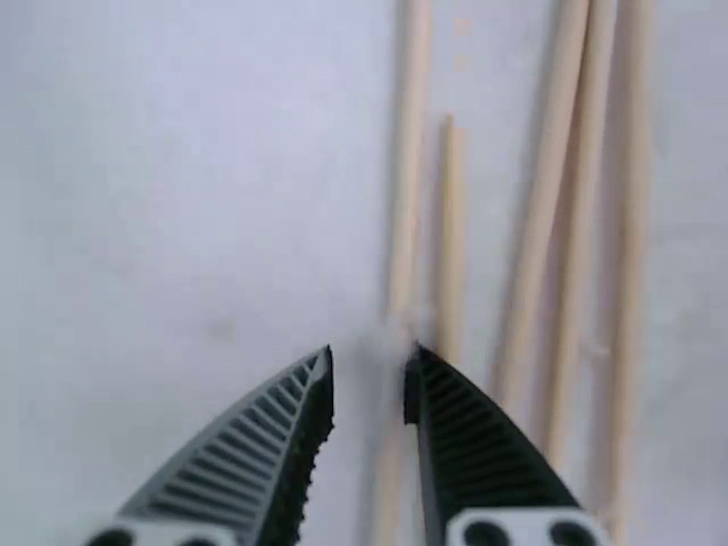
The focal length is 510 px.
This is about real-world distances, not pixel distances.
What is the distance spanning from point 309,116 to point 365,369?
6.2 centimetres

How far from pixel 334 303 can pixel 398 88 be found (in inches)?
2.07

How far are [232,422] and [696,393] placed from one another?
0.352 ft

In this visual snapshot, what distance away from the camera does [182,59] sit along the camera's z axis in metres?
0.121

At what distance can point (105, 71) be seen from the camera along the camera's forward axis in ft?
0.404

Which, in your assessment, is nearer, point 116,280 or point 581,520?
point 581,520

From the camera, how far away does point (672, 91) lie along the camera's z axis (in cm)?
11.3

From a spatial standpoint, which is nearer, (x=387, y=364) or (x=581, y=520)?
(x=581, y=520)

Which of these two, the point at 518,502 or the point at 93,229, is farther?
the point at 93,229

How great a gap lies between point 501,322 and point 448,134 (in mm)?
46

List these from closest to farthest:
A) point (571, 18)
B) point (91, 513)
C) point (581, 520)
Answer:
point (581, 520), point (571, 18), point (91, 513)

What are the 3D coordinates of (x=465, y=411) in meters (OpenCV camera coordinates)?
(0.020, 0.027, 0.102)

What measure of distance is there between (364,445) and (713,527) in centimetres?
9.0

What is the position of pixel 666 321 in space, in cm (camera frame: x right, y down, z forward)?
(7.0, 1.1, 12.1)

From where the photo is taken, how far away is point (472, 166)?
0.391 feet

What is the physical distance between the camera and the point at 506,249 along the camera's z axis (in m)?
0.121

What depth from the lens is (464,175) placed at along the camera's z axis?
0.392ft

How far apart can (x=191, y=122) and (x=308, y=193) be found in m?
0.033

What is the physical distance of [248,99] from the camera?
121 millimetres

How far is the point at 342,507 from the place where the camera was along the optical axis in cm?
13.4

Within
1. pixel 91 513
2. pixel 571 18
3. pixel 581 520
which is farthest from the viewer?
pixel 91 513

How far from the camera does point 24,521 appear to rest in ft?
0.466

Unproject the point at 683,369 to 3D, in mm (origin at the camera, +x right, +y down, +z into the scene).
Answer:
(75, 23, 122)
